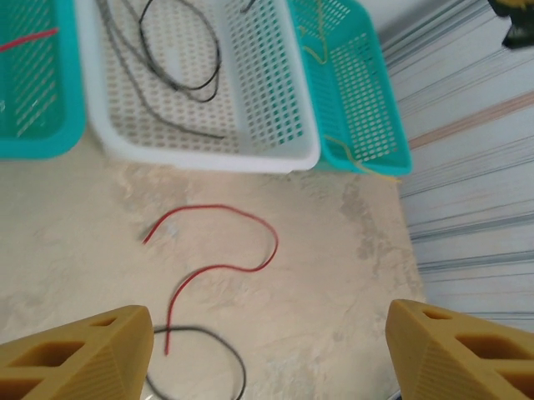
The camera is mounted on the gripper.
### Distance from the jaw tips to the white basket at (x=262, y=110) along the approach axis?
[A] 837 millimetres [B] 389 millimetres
B

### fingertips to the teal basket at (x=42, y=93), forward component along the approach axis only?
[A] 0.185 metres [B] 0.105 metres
A

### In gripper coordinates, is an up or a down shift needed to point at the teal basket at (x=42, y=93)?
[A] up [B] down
A

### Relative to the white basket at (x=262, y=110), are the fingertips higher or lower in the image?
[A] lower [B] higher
A

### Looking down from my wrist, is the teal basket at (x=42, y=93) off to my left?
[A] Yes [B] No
A

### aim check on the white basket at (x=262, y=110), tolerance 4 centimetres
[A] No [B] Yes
B

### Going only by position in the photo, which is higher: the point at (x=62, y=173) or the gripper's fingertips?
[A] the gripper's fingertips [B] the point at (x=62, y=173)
B

